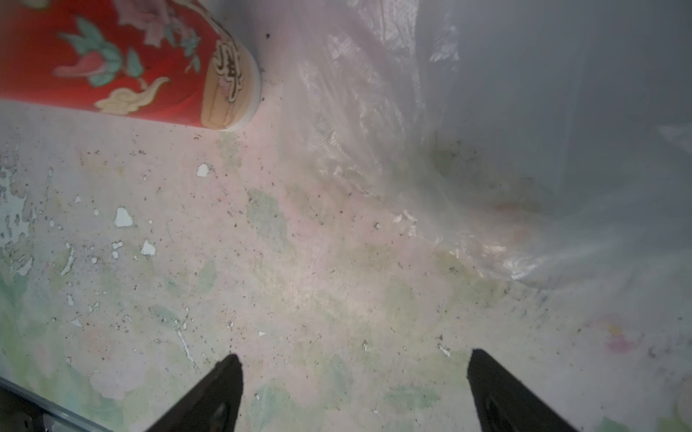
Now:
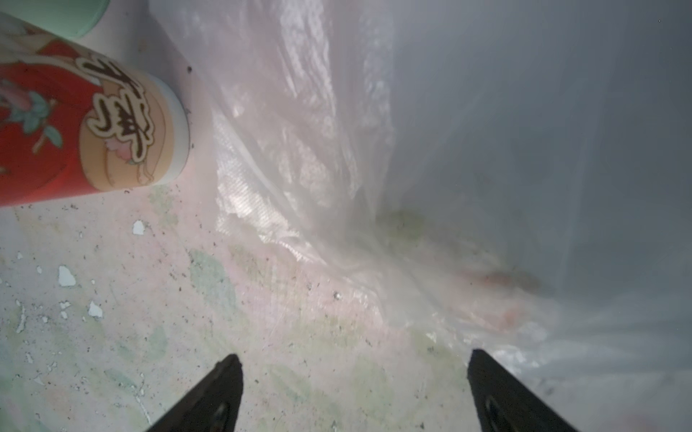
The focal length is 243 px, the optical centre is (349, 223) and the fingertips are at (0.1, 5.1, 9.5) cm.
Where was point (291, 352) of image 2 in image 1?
[332, 278]
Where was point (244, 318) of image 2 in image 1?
[292, 249]
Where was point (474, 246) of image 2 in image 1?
[492, 179]
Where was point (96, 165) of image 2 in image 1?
[210, 95]
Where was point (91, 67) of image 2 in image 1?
[213, 20]
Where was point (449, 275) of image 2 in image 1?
[471, 205]
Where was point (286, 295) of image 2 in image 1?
[332, 226]
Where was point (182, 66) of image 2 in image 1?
[261, 33]
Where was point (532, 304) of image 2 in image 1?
[533, 226]
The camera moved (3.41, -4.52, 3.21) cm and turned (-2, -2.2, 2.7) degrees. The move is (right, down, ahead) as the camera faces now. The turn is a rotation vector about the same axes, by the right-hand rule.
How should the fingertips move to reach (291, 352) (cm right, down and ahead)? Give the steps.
Same point in image 1: (332, 278)
Lens distortion: small
With the camera's turn undone = (332, 278) rotated by (2, 2.2, -2.7) degrees = (344, 270)
Shift in y = 270 - 352 = -82 px
Pixels from centre = 270 - 223 = 47 px
Depth = (focal length · move down - pixels from centre · move ahead) / shift = (243 · (-4.52) - 47 · 3.21) / (-82) = (-1098.36 - 150.87) / (-82) = -1249.23 / (-82) = 15.2 cm
Right of the camera ≈ -3.6 cm
Down from the camera ≈ 7.5 cm
From the fingertips = (right, down, depth) - fingertips = (-3.6, 7.5, 15.2) - (0.1, 5.1, 9.5) = (-3.7, 2.4, 5.7) cm
Would closing now pinch that exact spot? no
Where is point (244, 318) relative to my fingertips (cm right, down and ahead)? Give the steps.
Same point in image 1: (292, 249)
Lens distortion: small
With the camera's turn undone = (292, 249) rotated by (2, 2.2, -2.7) degrees = (303, 243)
Shift in y = 243 - 318 = -75 px
Pixels from centre = 243 - 223 = 20 px
Depth = (focal length · move down - pixels from centre · move ahead) / shift = (243 · (-4.52) - 20 · 3.21) / (-75) = (-1098.36 - 64.2) / (-75) = -1162.56 / (-75) = 15.5 cm
Right of the camera ≈ -6.7 cm
Down from the camera ≈ 5.6 cm
From the fingertips = (right, down, depth) - fingertips = (-6.7, 5.6, 15.5) - (0.1, 5.1, 9.5) = (-6.8, 0.5, 6.0) cm
Would closing now pinch that exact spot? no
